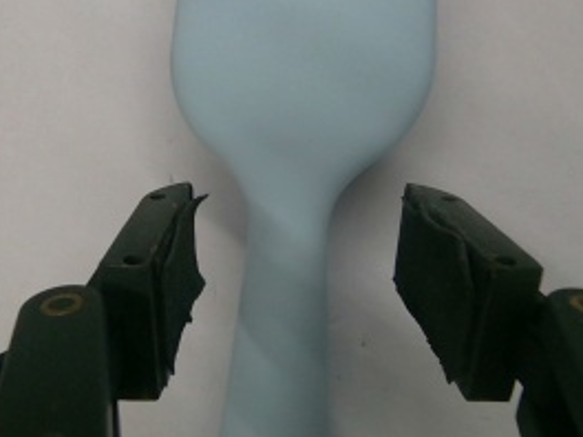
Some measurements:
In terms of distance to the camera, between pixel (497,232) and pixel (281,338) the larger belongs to pixel (281,338).
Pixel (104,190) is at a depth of 15.6 cm.
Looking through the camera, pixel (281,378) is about 10.5 cm away.
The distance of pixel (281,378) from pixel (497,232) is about 5.4 cm.
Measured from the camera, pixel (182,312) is 8.8 cm away.
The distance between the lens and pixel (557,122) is 15.6 cm.
